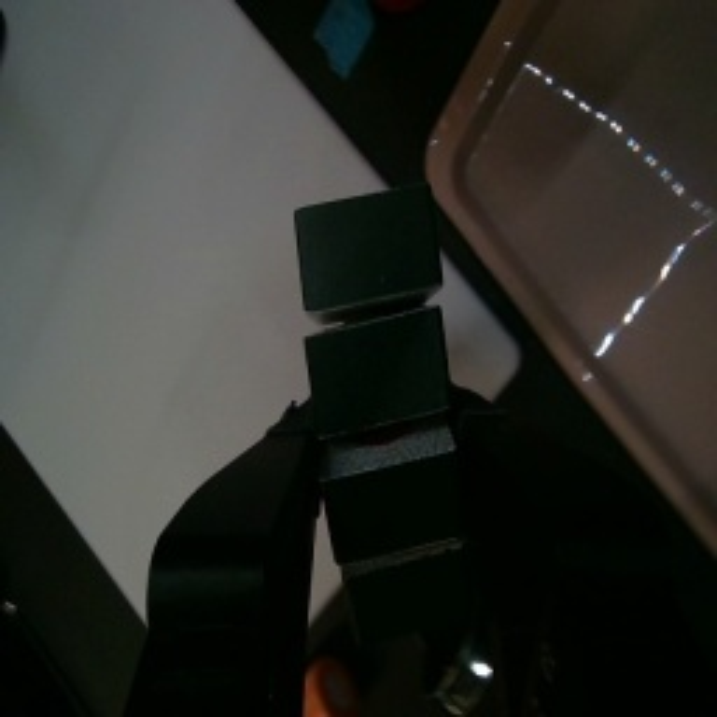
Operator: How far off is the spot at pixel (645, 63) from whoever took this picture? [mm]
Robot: 188 mm
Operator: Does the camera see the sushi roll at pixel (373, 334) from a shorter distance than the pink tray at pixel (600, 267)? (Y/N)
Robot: Y
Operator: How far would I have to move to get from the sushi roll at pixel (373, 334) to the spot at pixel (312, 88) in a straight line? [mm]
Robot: 171 mm
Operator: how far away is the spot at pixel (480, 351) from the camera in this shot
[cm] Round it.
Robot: 23 cm
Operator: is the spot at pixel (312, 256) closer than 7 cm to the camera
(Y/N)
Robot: N
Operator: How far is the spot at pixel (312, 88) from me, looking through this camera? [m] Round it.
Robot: 0.23 m
